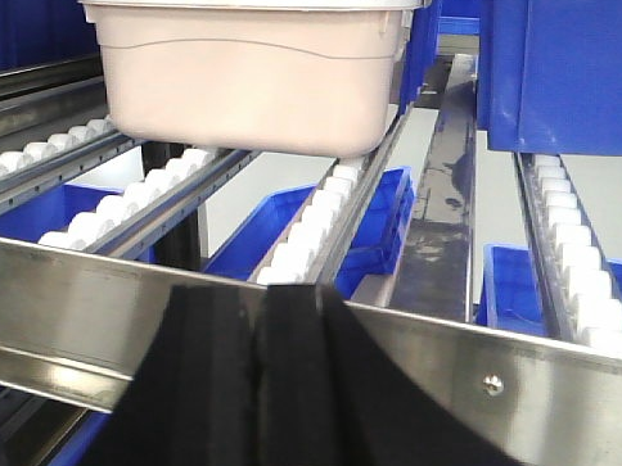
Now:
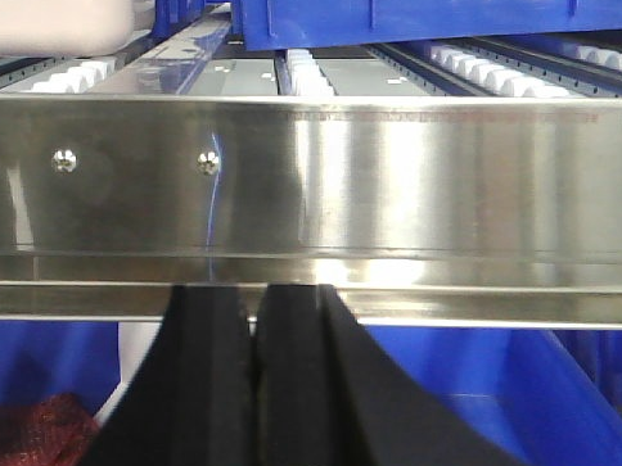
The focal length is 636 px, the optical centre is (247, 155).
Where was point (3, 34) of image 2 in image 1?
[271, 135]
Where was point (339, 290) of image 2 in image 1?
out of view
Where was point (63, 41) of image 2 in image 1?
[321, 146]
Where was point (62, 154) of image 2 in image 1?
hidden
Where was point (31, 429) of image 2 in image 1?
hidden
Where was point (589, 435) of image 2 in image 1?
out of view
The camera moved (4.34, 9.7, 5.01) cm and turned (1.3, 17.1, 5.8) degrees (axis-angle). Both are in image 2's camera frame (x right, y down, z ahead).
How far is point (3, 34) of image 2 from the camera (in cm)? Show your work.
Match in image 1: (271, 135)
Lens distortion: small
Corrected for the turn = (271, 135) rotated by (-1.3, -17.1, -5.8) degrees = (76, 157)
Shift in y = 157 - 34 = 123 px
Pixels from centre = 157 - 155 = 2 px
Depth = (focal length * move down - pixels from centre * move ahead) / shift = (636 * 9.7 - 2 * 5.01) / 123 = (6169.2 - 10.02) / 123 = 6159.18 / 123 = 50.1 cm
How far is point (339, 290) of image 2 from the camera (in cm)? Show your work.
Match in image 1: out of view, so can't triangulate
Depth by eye ≈ 26.7 cm
